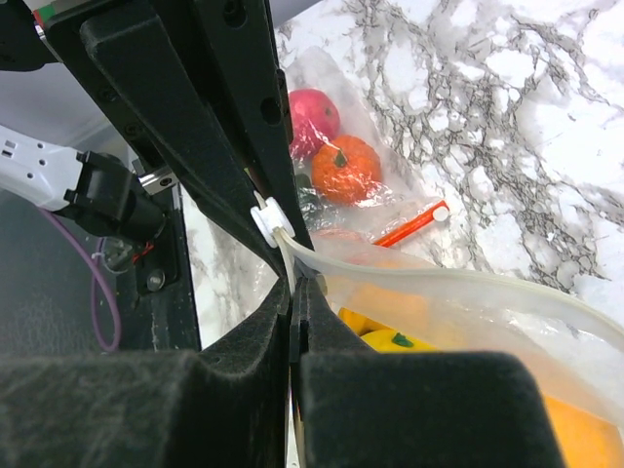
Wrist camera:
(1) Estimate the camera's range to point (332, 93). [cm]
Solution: Approximately 51.0 cm.
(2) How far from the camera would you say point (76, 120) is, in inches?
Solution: Approximately 27.9 in.
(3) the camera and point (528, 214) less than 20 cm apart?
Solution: No.
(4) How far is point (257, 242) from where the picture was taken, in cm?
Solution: Approximately 15.5 cm.
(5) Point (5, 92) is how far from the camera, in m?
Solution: Approximately 0.622 m.
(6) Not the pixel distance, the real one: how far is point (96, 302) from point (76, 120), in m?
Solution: Approximately 0.371 m.
